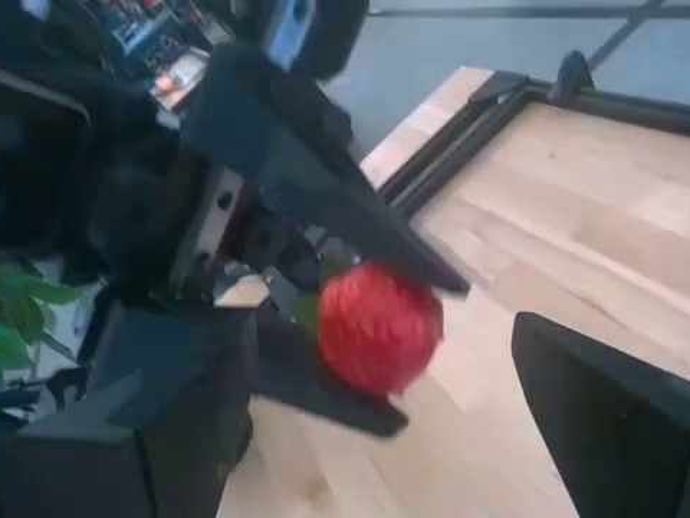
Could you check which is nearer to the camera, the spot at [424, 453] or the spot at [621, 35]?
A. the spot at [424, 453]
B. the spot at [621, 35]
A
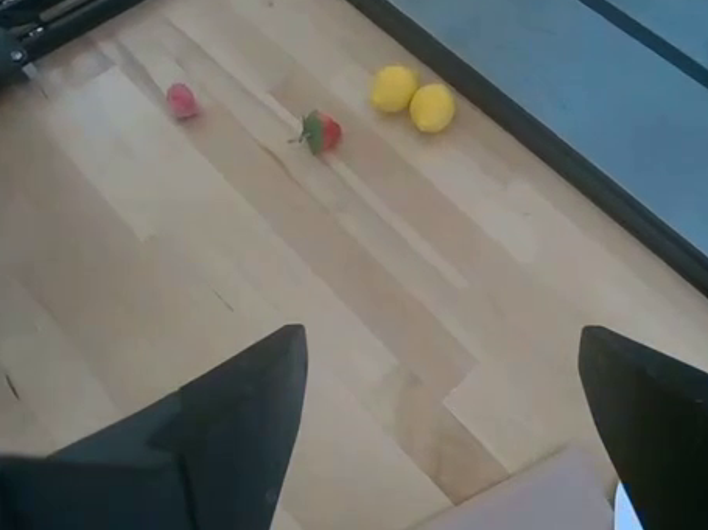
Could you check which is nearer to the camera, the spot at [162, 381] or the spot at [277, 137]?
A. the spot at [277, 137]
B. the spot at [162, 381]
B
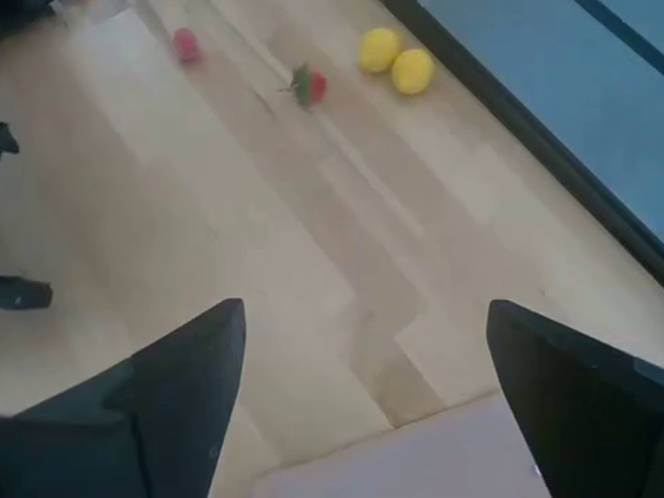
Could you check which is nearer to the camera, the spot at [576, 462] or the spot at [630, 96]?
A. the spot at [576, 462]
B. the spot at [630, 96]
A
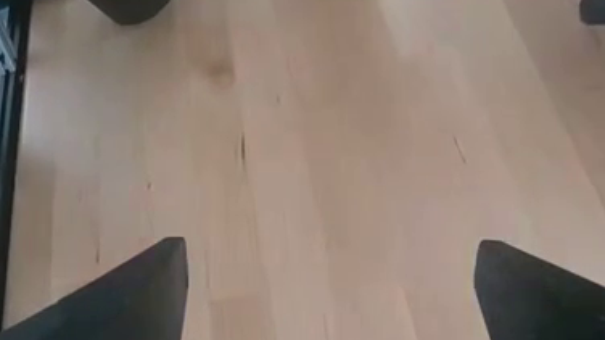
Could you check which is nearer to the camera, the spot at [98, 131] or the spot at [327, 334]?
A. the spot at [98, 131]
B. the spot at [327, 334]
B
